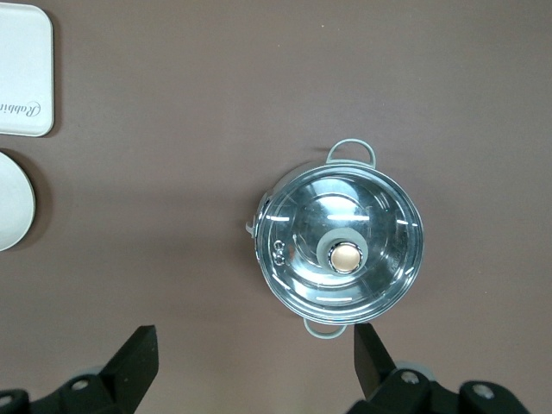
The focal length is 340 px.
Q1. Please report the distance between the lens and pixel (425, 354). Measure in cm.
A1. 64.5

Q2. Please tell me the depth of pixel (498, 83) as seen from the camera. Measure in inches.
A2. 22.3

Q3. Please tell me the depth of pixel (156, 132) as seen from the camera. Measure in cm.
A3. 59.9

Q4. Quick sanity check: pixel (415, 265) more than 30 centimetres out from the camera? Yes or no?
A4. Yes.

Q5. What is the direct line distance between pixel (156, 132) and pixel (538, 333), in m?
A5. 0.808

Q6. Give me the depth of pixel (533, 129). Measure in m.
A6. 0.575

